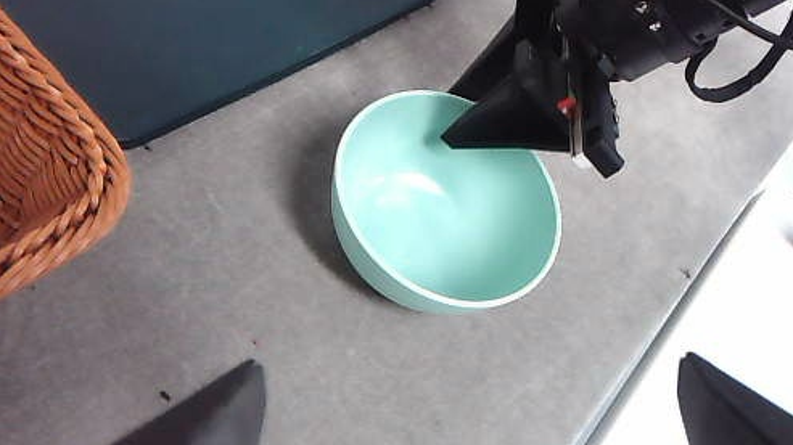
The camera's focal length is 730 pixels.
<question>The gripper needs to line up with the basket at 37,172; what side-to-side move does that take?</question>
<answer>left: 17.5 cm</answer>
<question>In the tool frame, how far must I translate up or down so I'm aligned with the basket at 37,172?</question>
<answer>down: 2.1 cm</answer>
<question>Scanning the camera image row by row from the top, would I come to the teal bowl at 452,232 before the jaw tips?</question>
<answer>yep</answer>
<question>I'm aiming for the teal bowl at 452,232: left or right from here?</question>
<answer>left</answer>
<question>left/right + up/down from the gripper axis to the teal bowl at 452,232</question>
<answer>left: 1.3 cm and down: 8.8 cm</answer>
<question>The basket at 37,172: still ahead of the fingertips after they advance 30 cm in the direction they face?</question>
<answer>nope</answer>
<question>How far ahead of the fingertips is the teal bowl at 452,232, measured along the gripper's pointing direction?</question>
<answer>27.1 cm</answer>
